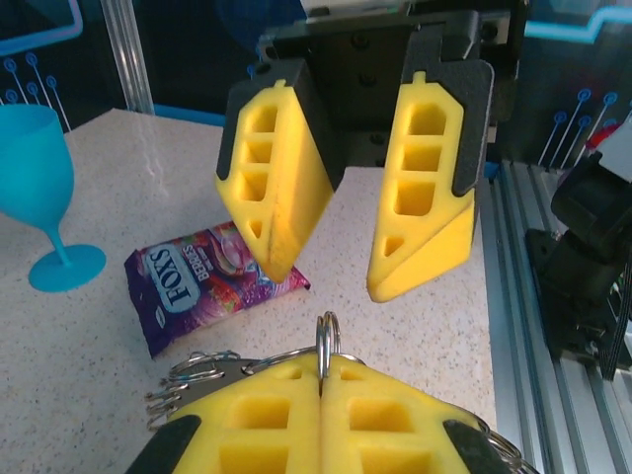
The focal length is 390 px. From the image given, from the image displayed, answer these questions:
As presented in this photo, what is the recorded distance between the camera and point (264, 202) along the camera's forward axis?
122 mm

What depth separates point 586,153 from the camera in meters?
0.625

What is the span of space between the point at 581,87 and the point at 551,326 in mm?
407

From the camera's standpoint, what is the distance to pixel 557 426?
0.308 meters

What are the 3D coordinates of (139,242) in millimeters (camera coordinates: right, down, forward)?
(-210, 7, 457)

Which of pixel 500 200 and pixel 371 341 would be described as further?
pixel 500 200

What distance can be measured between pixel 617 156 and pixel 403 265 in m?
0.340

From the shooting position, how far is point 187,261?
1.290 ft

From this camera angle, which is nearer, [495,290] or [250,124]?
[250,124]

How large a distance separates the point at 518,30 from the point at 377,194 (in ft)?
1.467

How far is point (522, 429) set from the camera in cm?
30.9

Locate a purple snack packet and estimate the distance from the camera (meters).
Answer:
(208,281), 0.376 meters

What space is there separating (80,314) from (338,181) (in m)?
0.324

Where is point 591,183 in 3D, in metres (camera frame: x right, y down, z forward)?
(0.251, -0.049, 0.347)

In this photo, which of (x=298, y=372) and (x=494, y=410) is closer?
(x=298, y=372)

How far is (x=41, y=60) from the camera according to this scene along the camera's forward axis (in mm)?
602

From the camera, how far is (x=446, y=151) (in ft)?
0.341

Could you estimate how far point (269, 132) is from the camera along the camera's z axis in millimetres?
127
